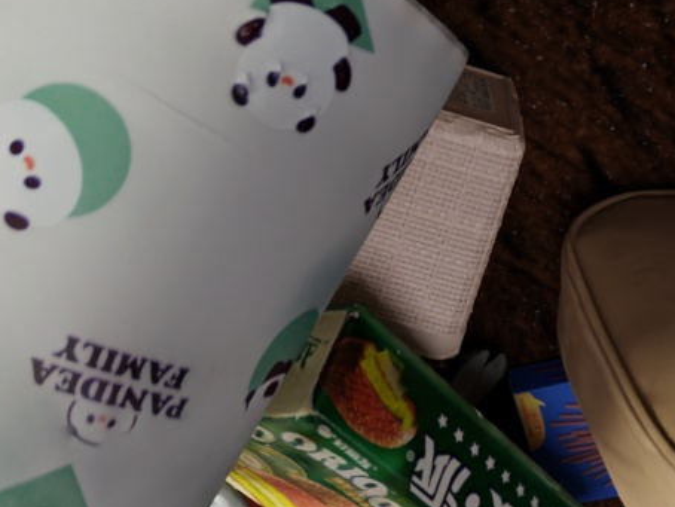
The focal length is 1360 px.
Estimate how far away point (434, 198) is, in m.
0.580
